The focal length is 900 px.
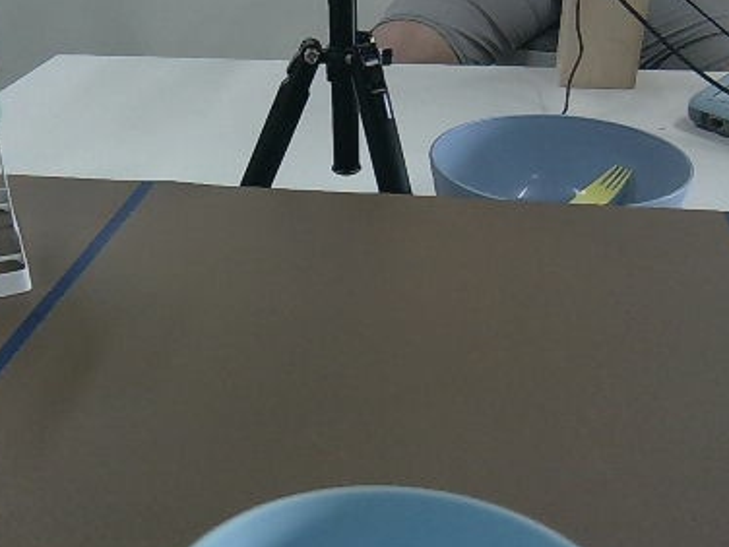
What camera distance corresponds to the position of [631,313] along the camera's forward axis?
0.49 metres

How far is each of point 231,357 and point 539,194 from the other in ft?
1.30

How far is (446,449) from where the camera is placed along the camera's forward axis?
0.39m

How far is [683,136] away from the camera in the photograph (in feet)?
3.33

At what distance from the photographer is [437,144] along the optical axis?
725 mm

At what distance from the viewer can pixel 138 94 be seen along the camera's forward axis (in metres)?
1.16

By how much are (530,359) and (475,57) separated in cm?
97.9

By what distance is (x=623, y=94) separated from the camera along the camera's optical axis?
114.7 cm

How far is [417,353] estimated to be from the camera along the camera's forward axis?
45.7 centimetres

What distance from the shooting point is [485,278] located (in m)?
0.53

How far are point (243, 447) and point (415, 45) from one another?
0.99 m

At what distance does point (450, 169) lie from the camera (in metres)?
0.73

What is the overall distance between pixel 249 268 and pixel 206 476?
18.1cm

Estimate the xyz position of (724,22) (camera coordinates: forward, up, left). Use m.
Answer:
(1.334, 0.360, -0.515)

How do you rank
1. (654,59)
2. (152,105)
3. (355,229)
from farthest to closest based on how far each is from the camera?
(654,59) > (152,105) > (355,229)

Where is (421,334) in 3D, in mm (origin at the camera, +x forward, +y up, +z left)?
(472, -32, -30)

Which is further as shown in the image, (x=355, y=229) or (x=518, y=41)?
(x=518, y=41)

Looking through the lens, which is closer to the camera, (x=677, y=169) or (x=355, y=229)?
(x=355, y=229)

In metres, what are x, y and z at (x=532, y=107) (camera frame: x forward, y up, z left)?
(1.099, 0.198, -0.200)

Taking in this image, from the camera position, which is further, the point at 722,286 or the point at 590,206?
the point at 590,206

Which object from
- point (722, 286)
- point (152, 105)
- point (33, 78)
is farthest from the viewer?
point (33, 78)

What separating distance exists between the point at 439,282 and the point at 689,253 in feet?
0.51

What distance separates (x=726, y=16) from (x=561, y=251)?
957mm
